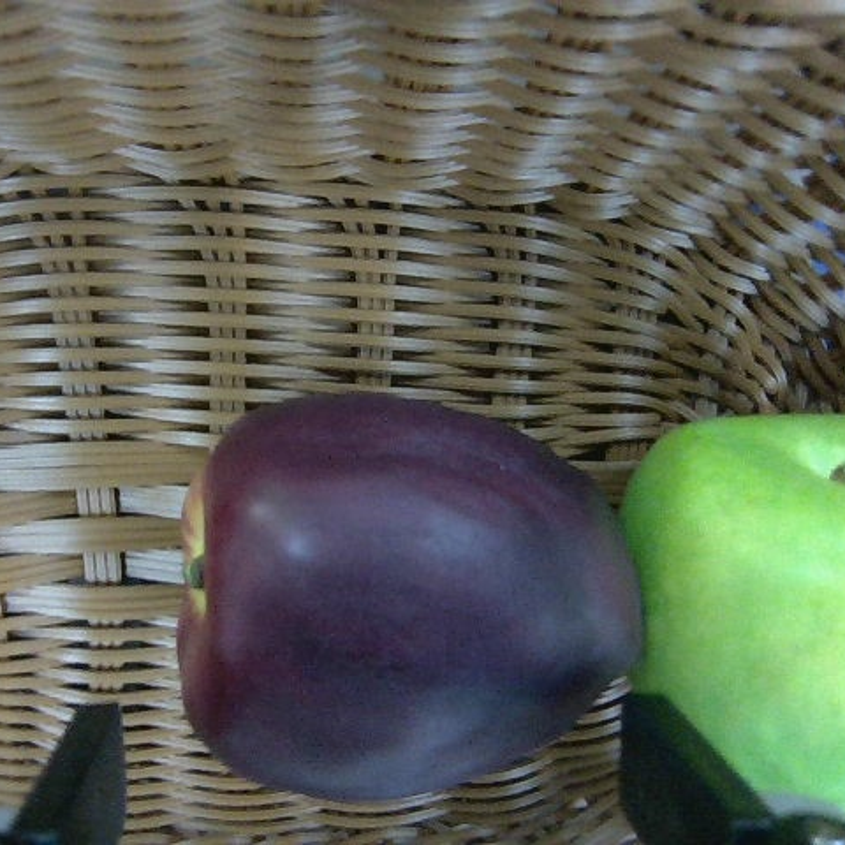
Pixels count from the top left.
**Question:** Up or down, in the image from the gripper's camera, to point the fingers at the maroon apple @ (411, 590)?
**Answer:** It has to go up to point at the maroon apple @ (411, 590).

**Question:** So how far away from us is the maroon apple @ (411, 590) in this picture?
**Answer:** 5.3 in, roughly.

**Question:** Left/right offset of the maroon apple @ (411, 590) with respect to the end effector?
**Answer:** Roughly 0.2 in right for the maroon apple @ (411, 590).

